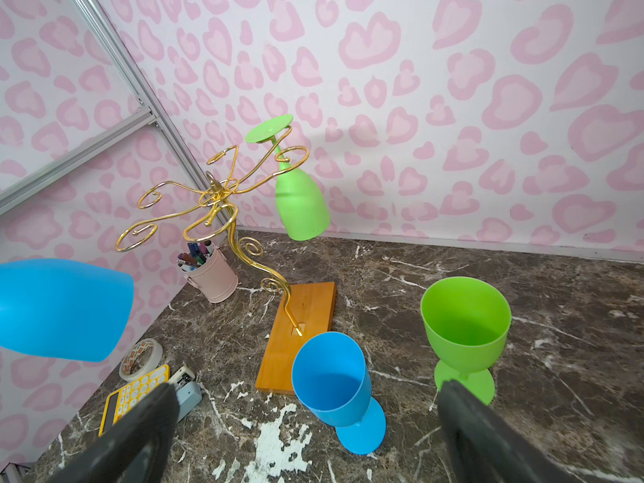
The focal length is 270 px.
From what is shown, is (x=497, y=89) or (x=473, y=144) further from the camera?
(x=473, y=144)

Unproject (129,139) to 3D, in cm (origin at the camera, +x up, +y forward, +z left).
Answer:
(24.9, 68.0, 50.9)

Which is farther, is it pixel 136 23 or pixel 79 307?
pixel 136 23

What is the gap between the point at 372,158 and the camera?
568 millimetres

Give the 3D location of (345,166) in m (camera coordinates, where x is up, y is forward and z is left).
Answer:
(0.154, 0.605, -0.051)

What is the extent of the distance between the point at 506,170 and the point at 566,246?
0.176 metres

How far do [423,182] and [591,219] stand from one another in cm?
26.4

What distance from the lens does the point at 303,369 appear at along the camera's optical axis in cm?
32.4

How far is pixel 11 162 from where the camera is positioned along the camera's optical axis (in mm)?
505

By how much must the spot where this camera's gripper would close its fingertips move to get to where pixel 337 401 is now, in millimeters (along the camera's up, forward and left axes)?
(-148, 267, -25)

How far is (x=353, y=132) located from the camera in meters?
0.547

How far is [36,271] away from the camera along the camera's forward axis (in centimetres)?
20.2

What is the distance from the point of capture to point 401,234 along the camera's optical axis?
2.176 feet

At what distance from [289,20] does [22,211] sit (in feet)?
2.116

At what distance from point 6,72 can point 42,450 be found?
2.492ft

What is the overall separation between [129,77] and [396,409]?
2.918 feet

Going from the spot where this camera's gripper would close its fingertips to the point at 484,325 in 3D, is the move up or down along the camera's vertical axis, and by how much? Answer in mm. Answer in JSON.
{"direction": "down", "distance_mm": 42}

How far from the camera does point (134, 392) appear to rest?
0.542 metres

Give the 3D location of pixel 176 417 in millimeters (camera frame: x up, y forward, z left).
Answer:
(-59, 93, 52)

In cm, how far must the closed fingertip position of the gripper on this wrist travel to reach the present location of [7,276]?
25.3

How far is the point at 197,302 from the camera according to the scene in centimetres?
70.4

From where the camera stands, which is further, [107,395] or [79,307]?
[107,395]

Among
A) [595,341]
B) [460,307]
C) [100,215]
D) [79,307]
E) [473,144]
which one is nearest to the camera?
[79,307]

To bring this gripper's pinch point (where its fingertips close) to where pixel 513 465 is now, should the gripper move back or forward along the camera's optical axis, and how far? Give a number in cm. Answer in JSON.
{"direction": "back", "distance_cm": 2.9}

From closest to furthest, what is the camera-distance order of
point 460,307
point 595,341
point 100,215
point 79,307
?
point 79,307 < point 460,307 < point 595,341 < point 100,215

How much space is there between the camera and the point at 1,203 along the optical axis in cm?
48.4

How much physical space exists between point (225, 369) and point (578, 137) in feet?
2.259
